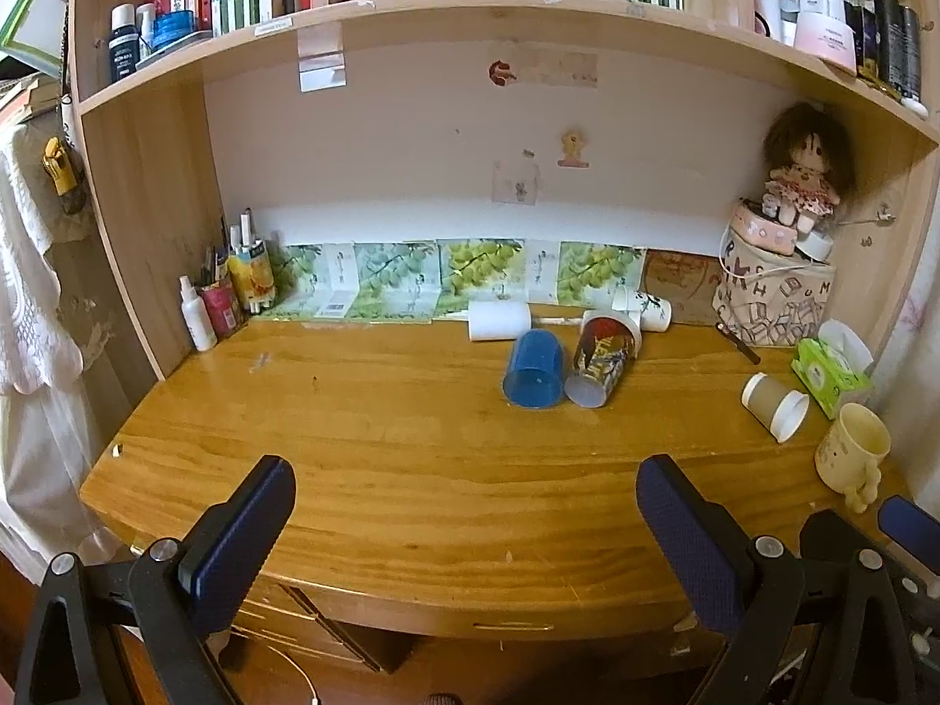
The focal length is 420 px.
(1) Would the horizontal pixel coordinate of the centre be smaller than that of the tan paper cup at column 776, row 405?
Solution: yes
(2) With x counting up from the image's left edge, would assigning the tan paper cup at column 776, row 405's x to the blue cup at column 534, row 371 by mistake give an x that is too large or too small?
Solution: too large
